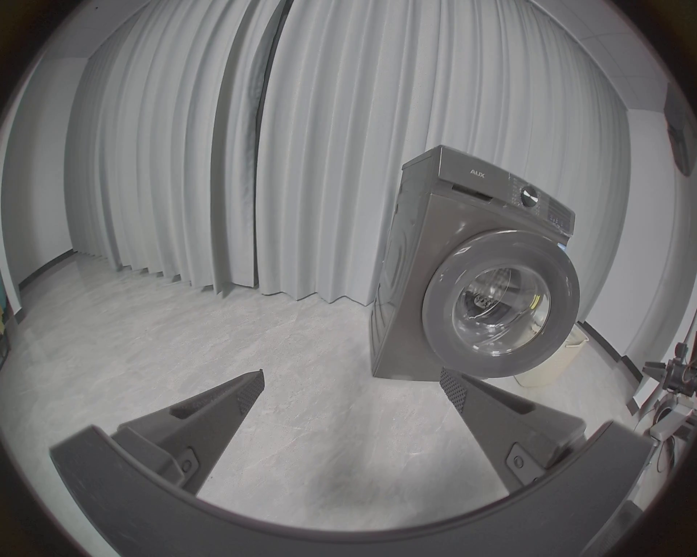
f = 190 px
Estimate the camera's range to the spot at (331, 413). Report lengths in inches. 22.5 inches
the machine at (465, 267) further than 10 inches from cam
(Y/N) Y
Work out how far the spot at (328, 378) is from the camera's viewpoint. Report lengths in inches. 27.8 inches
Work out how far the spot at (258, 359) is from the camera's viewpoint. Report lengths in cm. 72.5 centimetres
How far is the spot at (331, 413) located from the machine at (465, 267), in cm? 63.6 centimetres
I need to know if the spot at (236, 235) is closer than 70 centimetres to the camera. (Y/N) N
